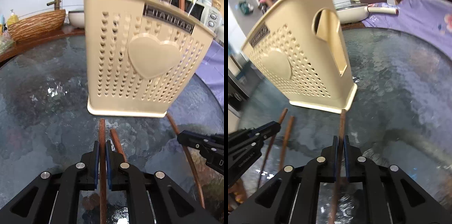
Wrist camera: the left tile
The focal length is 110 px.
Which object lies further away from the lens, the cream perforated utensil holder at column 140, row 63 or the white bowl at column 76, row 18?
white bowl
How far back from the lens is the surface at column 30, row 79 in cm? Leave out the unit.
20.7
From the camera, how far is the surface at column 57, row 21 in cm? Leave out the unit.
43.4
Who is nearer to the camera, the surface at column 128, row 60 or the surface at column 67, row 108?
surface at column 128, row 60
camera distance: the surface at column 59, row 73 less than the surface at column 120, row 128? Write 1 for yes and 0 for no.
0
Range to the surface at column 18, row 112 in cm? Leave out the unit.
15.1
